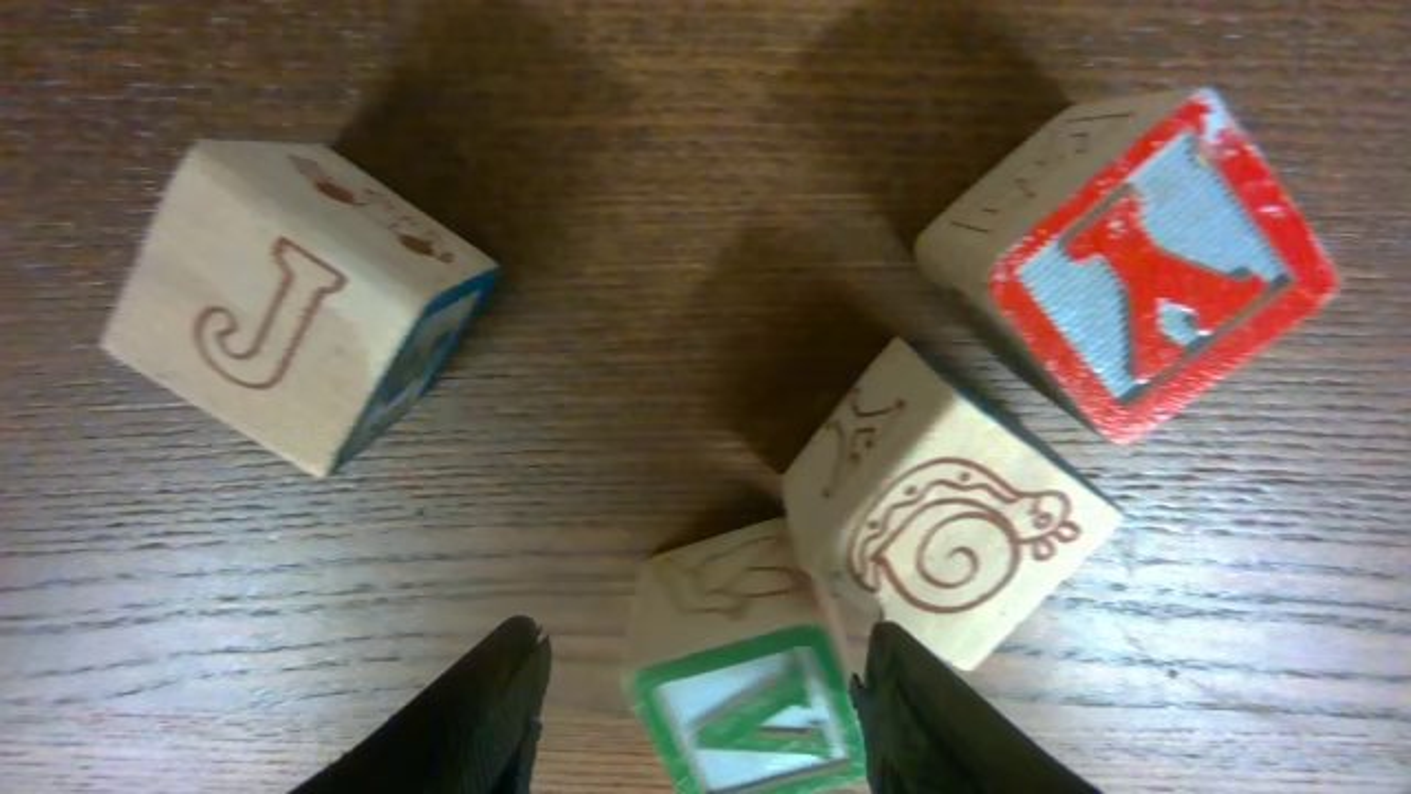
Question: What's the minimum gripper opening that fits around the pale block located at (949, 526), in cm?
Answer: That'd be about 4.0 cm.

